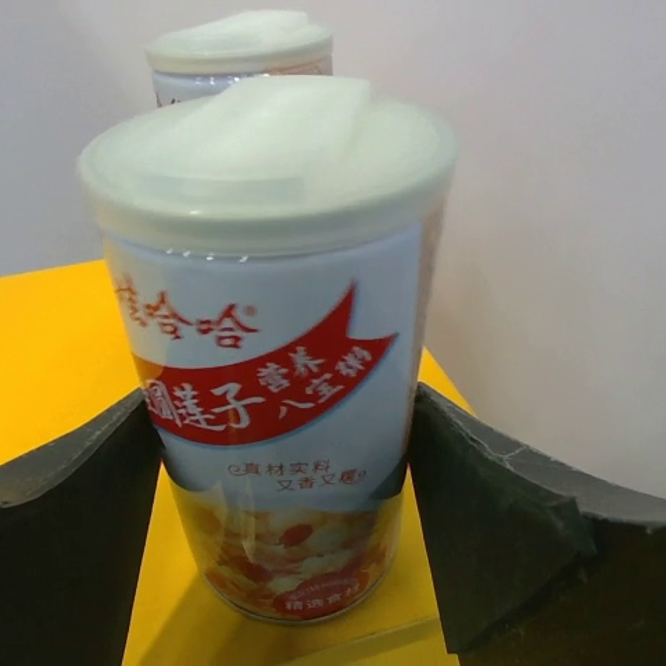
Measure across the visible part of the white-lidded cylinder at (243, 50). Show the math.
Actual span ≈ 6.1 cm
Opposite edges: (153, 68), (330, 34)
Apparent span = √((330 − 153)² + (68 − 34)²) = 180 px
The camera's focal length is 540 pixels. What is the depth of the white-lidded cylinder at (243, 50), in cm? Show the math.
Distance = focal length × actual span / apparent span = 540 × 6.1 / 180 = 18.3 cm
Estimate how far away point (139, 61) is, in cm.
36.7
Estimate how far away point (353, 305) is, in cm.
8.6
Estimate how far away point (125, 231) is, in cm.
8.1
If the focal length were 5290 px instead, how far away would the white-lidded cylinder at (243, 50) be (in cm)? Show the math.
Distance = focal length × actual span / apparent span = 5290 × 6.1 / 180 = 179.3 cm
